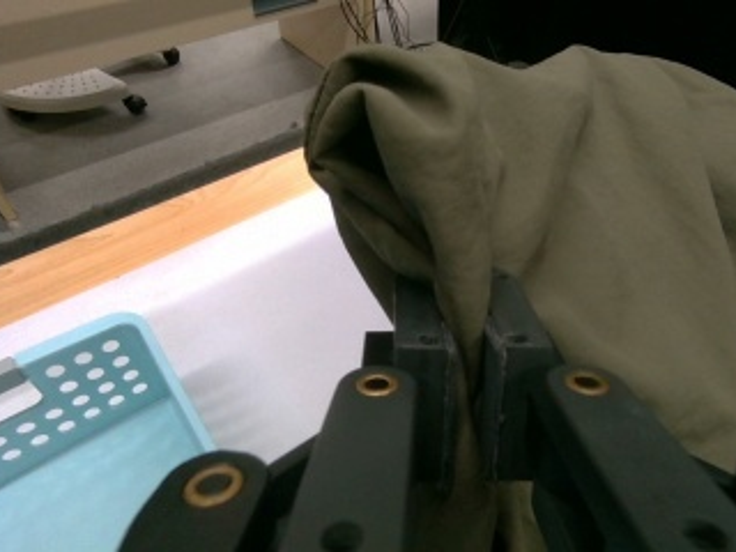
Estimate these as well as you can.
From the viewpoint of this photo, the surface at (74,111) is 1723 millimeters away.
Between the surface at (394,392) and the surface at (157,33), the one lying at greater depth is the surface at (157,33).
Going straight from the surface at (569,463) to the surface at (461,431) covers 27 millimeters.
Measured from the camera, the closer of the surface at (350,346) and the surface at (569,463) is the surface at (569,463).
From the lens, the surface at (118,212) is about 1405 millimeters away.
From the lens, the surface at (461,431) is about 86 millimeters away.
